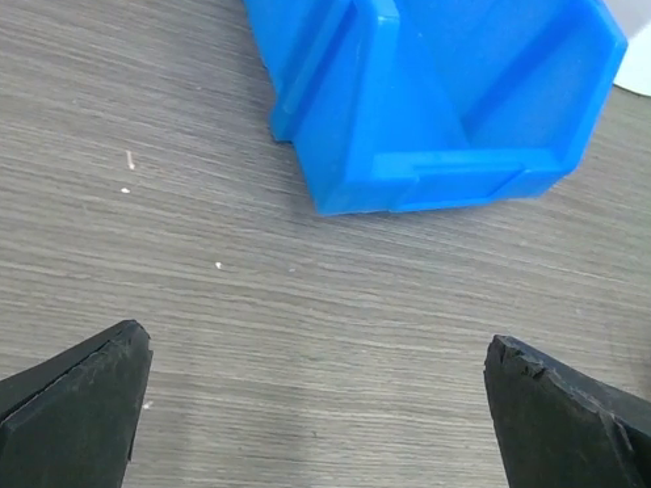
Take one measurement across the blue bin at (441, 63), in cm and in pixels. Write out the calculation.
Physical size ≈ 17.2 cm
Opposite edges: (274, 88), (609, 88)
Size in the image = 609 − 274 = 335 px
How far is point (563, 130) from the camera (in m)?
0.307
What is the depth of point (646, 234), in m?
0.413
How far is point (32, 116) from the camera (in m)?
0.263
